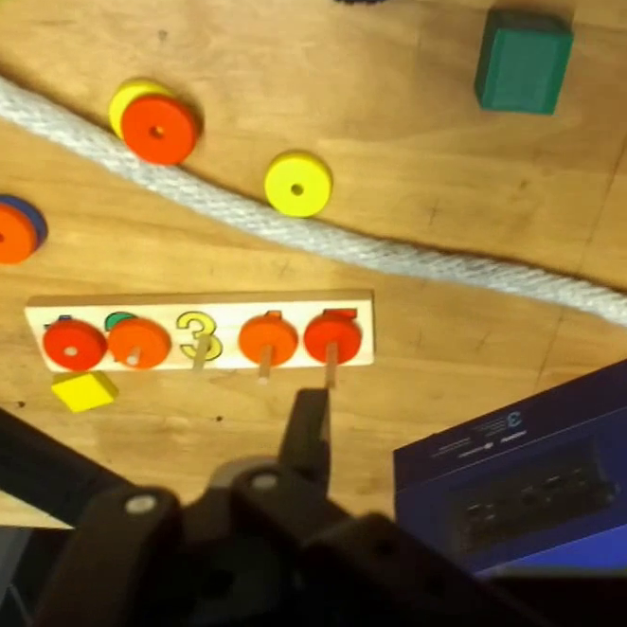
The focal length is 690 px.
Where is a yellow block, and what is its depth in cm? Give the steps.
Position in the image: (84, 392)
Endpoints: (58, 397), (112, 384)
Apparent size = sqrt((112 - 58)^2 + (397 - 384)^2) = 56 px
Real size ≈ 3.9 cm
Distance from the camera = focal length * real size / apparent size = 690 * 3.9 / 56 = 48.1 cm
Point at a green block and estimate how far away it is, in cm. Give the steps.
Position in the image: (524, 63)
Endpoints: (480, 54), (566, 70)
Apparent size = sqrt((566 - 480)^2 + (70 - 54)^2) = 87 px
Real size ≈ 4.2 cm
Distance from the camera = focal length * real size / apparent size = 690 * 4.2 / 87 = 33.3 cm
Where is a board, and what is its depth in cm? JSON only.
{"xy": [223, 310], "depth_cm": 43.4}
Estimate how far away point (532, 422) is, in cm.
48.4
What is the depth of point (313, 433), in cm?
13.4
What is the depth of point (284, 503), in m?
0.11
